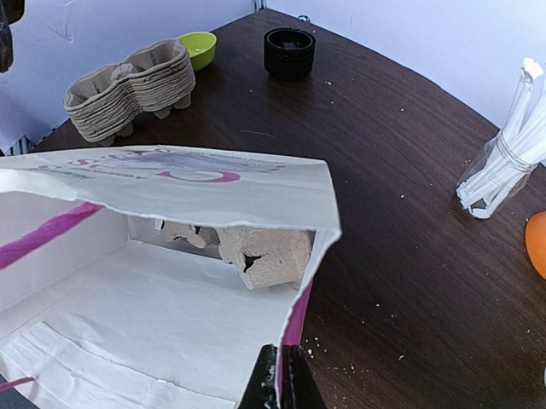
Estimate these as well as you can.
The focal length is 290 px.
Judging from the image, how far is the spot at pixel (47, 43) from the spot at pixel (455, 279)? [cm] 82.9
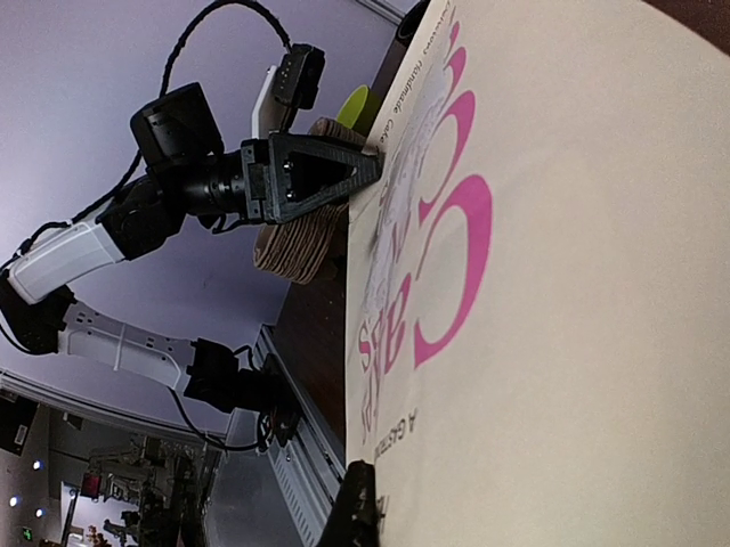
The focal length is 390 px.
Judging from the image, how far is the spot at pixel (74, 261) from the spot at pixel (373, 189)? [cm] 33.1
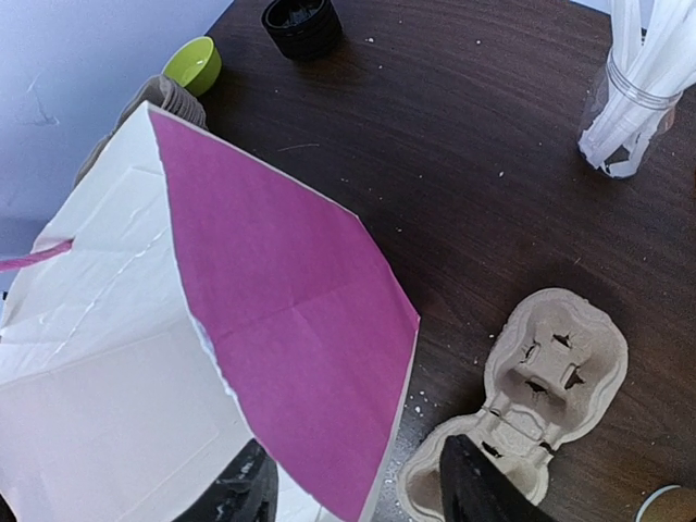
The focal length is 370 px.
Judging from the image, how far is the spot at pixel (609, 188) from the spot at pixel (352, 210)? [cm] 25.7
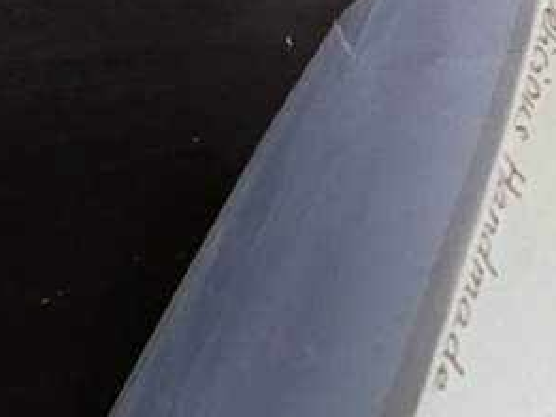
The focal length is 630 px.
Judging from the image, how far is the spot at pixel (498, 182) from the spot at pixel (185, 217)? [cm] 13.7
